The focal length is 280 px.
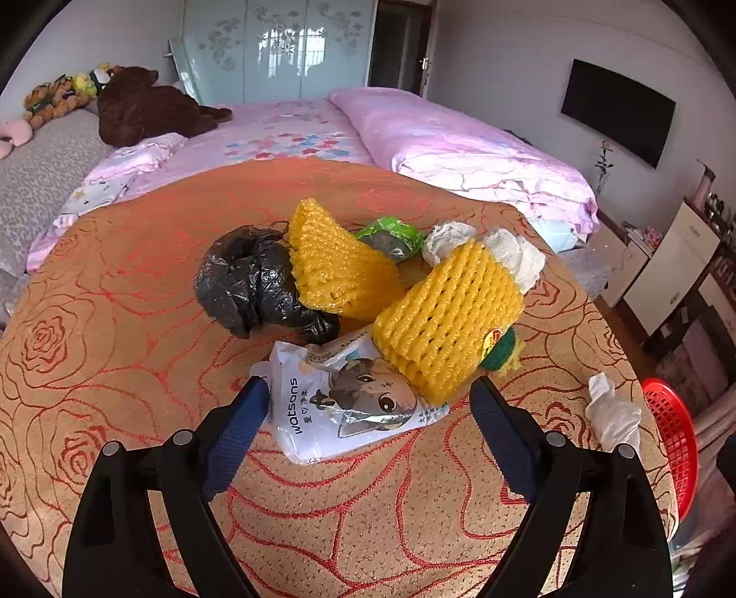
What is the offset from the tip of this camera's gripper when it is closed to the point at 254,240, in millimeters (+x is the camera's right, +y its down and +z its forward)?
(-56, -67, 0)

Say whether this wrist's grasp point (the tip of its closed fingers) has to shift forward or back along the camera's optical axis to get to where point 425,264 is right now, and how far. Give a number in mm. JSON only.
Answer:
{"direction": "forward", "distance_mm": 79}

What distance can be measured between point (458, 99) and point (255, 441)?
148.94 inches

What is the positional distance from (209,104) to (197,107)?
216.4 cm

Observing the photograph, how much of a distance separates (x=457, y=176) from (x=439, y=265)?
0.562 meters

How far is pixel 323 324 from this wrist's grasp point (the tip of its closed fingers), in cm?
3.7

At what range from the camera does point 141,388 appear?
11.4 centimetres

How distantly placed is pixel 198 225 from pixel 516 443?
0.270m

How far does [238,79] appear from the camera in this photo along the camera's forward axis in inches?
87.07

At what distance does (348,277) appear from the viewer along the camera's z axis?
0.426 feet

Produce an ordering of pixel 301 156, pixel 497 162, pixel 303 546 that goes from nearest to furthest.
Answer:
1. pixel 303 546
2. pixel 497 162
3. pixel 301 156

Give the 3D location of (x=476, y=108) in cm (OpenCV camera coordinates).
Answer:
(120.1, -219.5, 241.4)

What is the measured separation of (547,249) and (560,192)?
636 millimetres

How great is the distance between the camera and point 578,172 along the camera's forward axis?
0.730 metres

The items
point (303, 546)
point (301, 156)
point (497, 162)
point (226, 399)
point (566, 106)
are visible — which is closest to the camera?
point (303, 546)

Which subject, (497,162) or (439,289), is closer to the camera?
(439,289)

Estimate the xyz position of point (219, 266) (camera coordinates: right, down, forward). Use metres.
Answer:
(-0.067, -0.018, 0.115)

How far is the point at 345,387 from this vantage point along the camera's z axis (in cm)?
10.5

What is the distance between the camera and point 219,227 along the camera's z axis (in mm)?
216

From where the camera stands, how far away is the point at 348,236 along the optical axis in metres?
0.160

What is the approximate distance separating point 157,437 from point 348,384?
10.2cm

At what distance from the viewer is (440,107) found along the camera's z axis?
111.8cm

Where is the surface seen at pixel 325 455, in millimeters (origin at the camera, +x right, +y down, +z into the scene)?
(-17, 59, 101)

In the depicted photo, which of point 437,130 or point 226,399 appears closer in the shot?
point 226,399

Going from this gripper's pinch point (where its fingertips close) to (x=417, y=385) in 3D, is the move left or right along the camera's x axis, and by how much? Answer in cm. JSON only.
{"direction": "right", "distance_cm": 1.9}

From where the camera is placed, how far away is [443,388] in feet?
0.332
